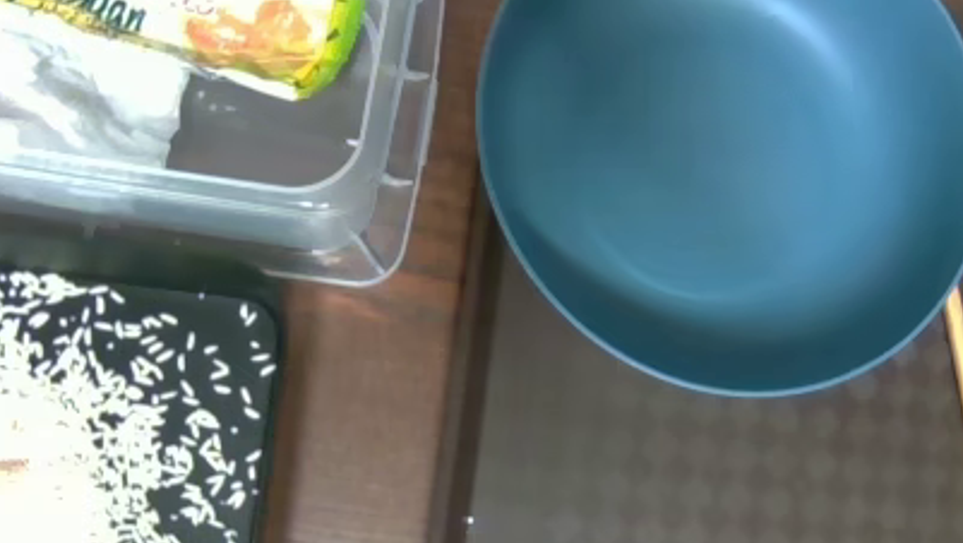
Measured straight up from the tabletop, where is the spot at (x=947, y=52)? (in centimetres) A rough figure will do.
5 cm.
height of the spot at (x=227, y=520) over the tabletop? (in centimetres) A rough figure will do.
0 cm.
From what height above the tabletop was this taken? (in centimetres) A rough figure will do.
31 cm.
